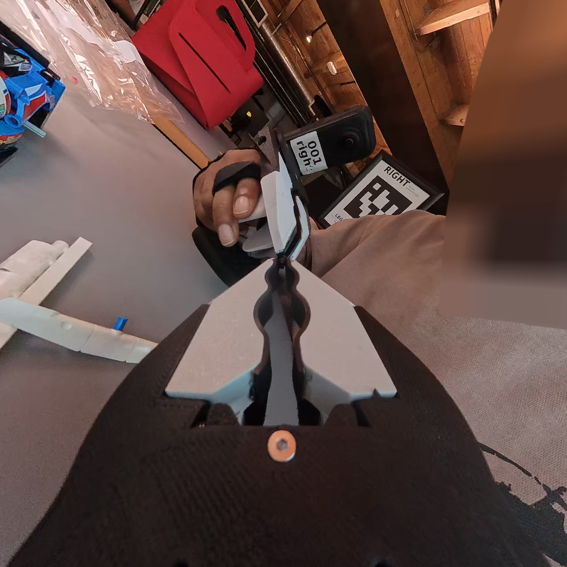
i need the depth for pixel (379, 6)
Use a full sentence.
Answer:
Pixel (379, 6) lies at roughly 2767 millimetres from the camera.
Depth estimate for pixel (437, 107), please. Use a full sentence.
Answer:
Pixel (437, 107) lies at roughly 3453 millimetres from the camera.
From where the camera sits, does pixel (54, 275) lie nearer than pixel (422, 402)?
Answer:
No.
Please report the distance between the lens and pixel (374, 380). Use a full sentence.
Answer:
Seen from the camera, pixel (374, 380) lies at a depth of 68 millimetres.
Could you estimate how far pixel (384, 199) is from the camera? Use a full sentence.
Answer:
Seen from the camera, pixel (384, 199) lies at a depth of 772 millimetres.
